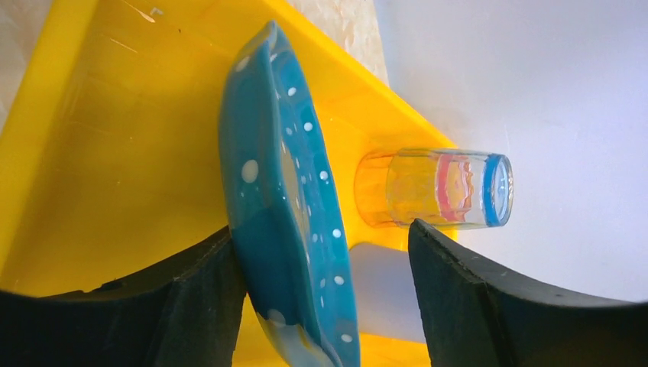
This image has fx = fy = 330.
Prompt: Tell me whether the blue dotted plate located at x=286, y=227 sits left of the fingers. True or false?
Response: True

